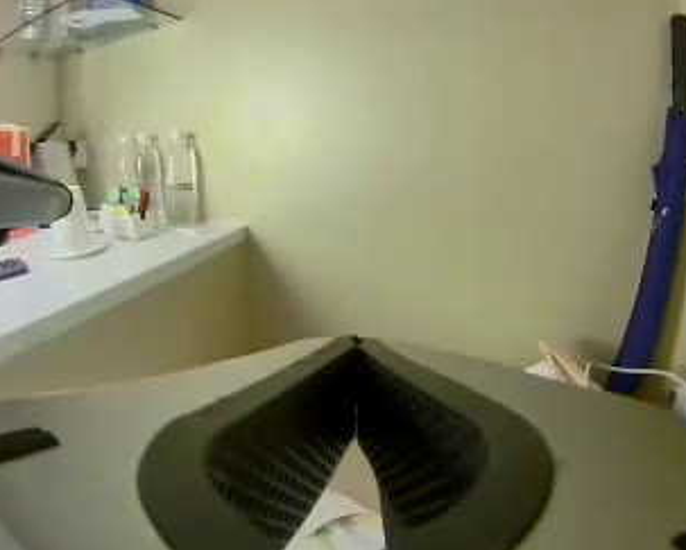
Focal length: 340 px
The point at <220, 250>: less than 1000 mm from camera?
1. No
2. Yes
2.
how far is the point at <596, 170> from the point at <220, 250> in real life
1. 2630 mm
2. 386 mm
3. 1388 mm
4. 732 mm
4.
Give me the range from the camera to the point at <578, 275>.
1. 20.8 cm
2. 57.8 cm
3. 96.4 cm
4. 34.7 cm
2.
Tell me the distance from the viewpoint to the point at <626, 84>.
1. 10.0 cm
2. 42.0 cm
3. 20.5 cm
2.
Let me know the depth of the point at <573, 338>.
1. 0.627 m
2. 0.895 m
1.
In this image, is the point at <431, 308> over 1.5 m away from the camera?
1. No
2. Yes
1.
